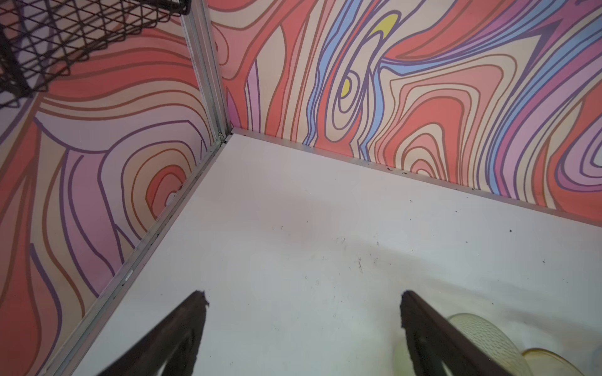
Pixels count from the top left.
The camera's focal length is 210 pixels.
the point at x=237, y=161 camera range	0.425 metres.
the point at x=230, y=142 ↔ the point at x=219, y=328 distance	0.321 metres.
the point at x=219, y=328/the point at x=230, y=142 closer to camera	The point at x=219, y=328.
the point at x=185, y=222 camera range	0.341 metres.
the point at x=189, y=303 camera range	0.084 metres.
the point at x=58, y=142 distance to camera	0.218 metres.
the point at x=421, y=150 camera depth	0.439 metres.
3D distance between the point at x=421, y=150 and the point at x=189, y=303	0.475 metres.
